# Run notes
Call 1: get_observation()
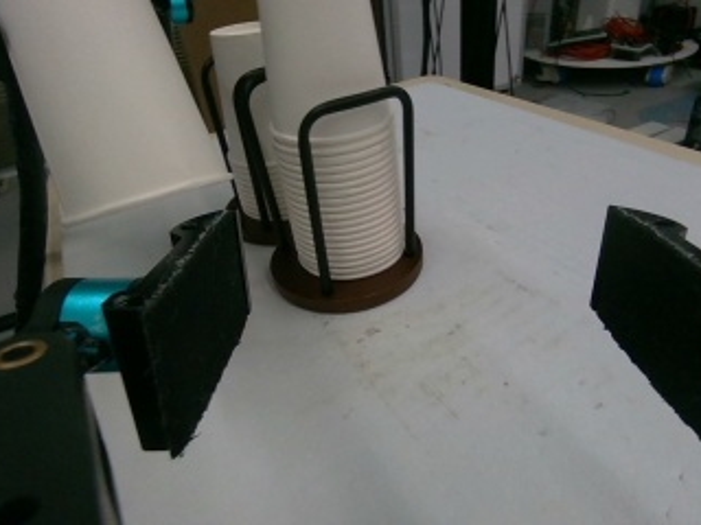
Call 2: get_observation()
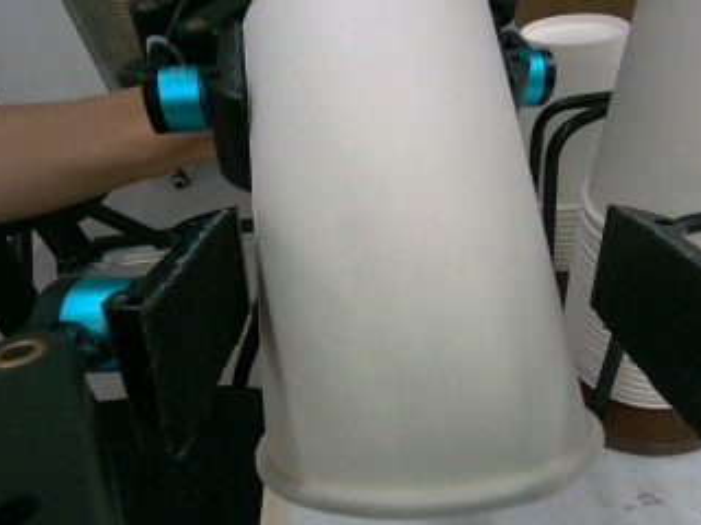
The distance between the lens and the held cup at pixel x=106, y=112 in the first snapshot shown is 0.176m.
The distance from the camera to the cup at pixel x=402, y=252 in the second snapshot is 0.090m.
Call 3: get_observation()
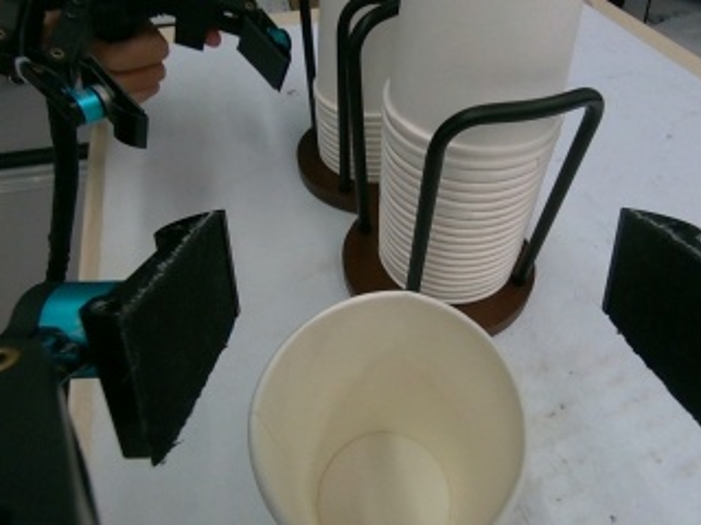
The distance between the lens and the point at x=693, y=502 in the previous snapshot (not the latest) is 0.192m.
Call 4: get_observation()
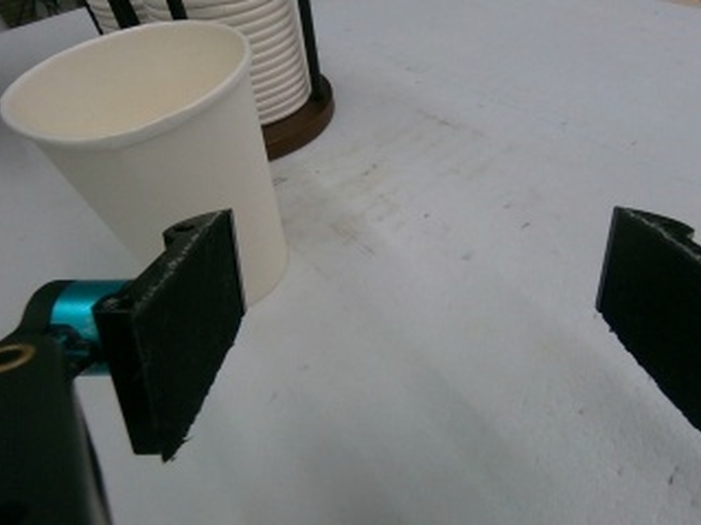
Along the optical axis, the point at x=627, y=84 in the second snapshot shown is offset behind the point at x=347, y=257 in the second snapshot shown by 0.064m.
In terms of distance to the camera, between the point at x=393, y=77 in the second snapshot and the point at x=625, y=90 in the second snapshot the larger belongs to the point at x=625, y=90 in the second snapshot.
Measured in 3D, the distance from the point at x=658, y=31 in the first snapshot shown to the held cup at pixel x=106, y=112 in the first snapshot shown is 3.172m.
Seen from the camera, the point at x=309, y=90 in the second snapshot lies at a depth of 0.094m.
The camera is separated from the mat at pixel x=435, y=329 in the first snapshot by 0.279m.
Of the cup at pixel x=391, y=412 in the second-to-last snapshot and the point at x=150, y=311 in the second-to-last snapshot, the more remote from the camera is the cup at pixel x=391, y=412 in the second-to-last snapshot.
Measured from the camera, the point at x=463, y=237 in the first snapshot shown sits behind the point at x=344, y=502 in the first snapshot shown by 0.150m.
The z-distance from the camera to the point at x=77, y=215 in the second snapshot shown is 0.420m.
